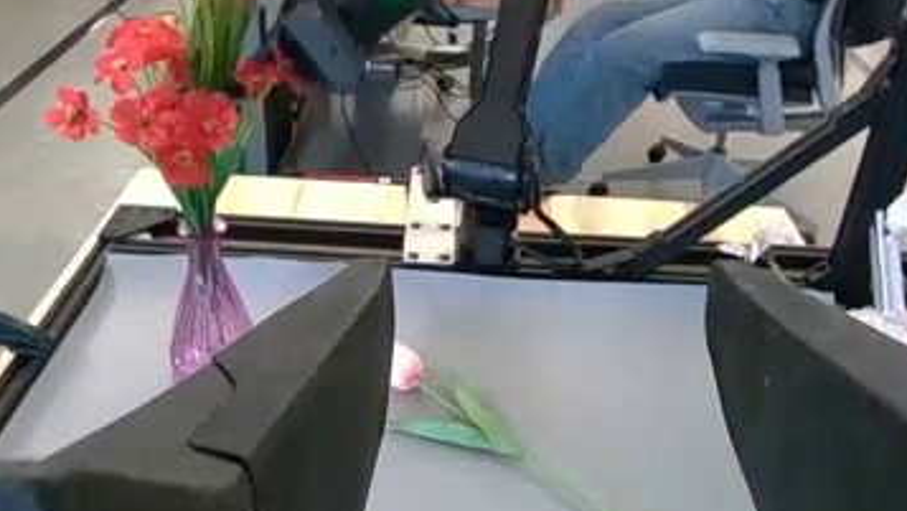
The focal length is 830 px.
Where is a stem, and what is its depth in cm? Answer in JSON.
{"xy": [544, 479], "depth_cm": 59.5}
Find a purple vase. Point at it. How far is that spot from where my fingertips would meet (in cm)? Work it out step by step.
Where the fingertips would meet: at (562, 303), depth ≈ 11.0 cm
Purple vase: at (212, 316), depth ≈ 64.0 cm
Forward = object depth - fingertip depth = 64.0 - 11.0 = 53.0 cm
Right of the fingertips ≈ -22.3 cm
Down from the fingertips ≈ 10.3 cm
Distance = √(forward² + right² + down²) = √(53.0² + (-22.3)² + 10.3²) = 58.4 cm
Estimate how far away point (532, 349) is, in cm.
71.3
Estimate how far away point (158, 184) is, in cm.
91.1
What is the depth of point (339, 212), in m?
0.887
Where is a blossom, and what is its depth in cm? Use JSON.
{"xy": [69, 115], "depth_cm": 47.0}
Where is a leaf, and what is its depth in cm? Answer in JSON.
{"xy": [438, 430], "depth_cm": 62.6}
